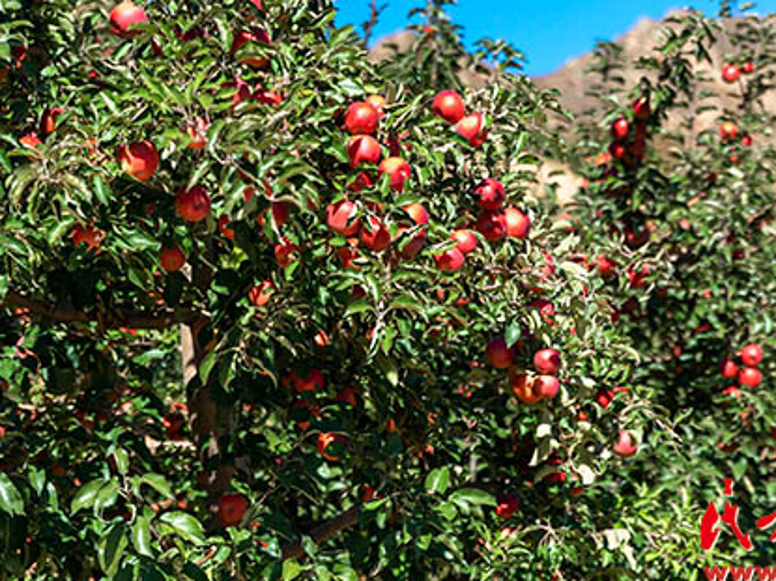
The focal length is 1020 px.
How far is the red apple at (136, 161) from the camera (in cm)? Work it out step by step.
Edge pixels: (119, 159), (160, 159)
Physical size ~ 11.0 cm
Apparent size = 160 - 119 = 41 px
Distance from the camera = focal length * physical size / apparent size = 1020 * 11.0 / 41 = 273.7 cm
